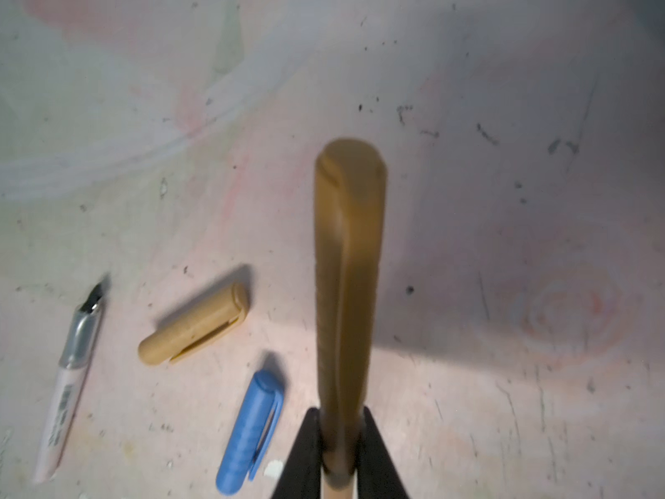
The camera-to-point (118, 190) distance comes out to 13.7 cm.
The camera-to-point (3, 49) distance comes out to 14.1 cm.
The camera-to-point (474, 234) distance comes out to 10.7 cm.
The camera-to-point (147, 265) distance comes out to 13.7 cm.
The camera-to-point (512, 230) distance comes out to 10.4 cm.
